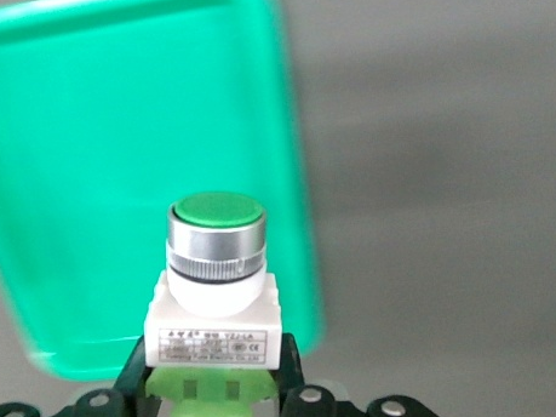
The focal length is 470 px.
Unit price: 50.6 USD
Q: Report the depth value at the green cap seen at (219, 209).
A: 13.5 centimetres.
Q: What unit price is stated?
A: 50.6 USD
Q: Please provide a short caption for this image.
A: Gripper holding a green push button
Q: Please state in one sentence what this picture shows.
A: A push button with a green top, a metallic ring and a white body is held by a gripper, with a green tray on a grey surface behind it.
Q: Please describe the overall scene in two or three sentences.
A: A gripper with black and light green parts is visible at the bottom of the view, holding a push button that has a green top and a white body with a printed label. Behind it, a glossy green tray rests on a plain grey surface. The right side of the surface is empty.
